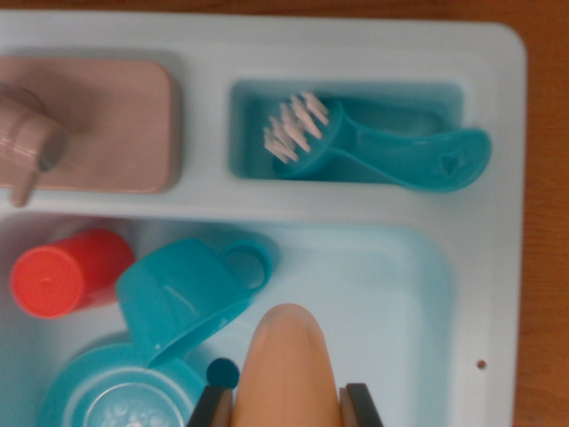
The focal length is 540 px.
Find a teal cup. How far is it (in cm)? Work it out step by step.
Location: (184, 291)
Edges: (128, 328), (259, 244)
Span in the image = √((259 - 128)² + (328 - 244)²) = 156 px
Real span ≈ 7.3 cm
Depth = focal length · real span / span in the image = 540 · 7.3 / 156 = 25.3 cm
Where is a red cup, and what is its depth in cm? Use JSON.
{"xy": [60, 277], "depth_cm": 23.1}
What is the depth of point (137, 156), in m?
0.204
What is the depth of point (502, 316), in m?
0.214
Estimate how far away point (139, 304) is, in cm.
24.0
